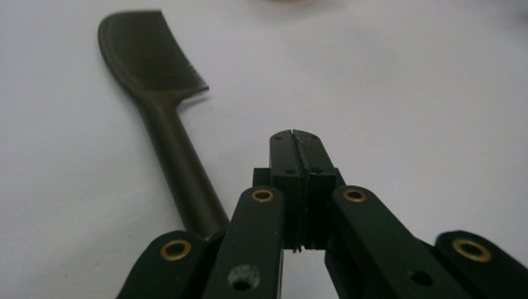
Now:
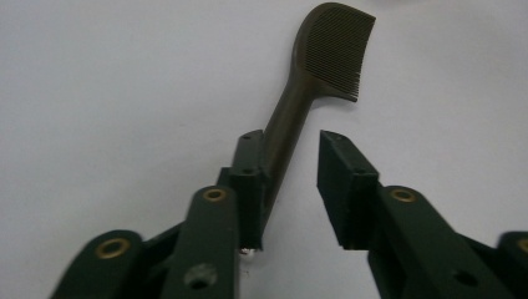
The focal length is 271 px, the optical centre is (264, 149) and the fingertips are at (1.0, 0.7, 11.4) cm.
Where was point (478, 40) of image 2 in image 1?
[360, 52]
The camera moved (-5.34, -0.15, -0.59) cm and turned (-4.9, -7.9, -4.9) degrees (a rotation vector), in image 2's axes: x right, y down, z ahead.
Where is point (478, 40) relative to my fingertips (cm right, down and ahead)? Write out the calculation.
Same point in image 1: (360, 52)
Lens distortion: small
Corrected for the turn = (360, 52) rotated by (4.9, 7.9, 4.9) degrees = (419, 29)
Parallax in x = 419 − 478 = -59 px
Pixels from centre = 419 − 264 = 155 px
Depth = (focal length × move right − pixels from centre × move ahead) / parallax = (271 × (-5.34) − 155 × (-0.59)) / (-59) = (-1447.14 − (-91.45)) / (-59) = -1355.69 / (-59) = 23.0 cm
Right of the camera ≈ 18.4 cm
Down from the camera ≈ -9.4 cm
Offset = (right, down, depth) − fingertips = (18.4, -9.4, 23.0) − (1.0, 0.7, 11.4) = (17.4, -10.1, 11.6) cm
Is that point where the fingertips would close? no
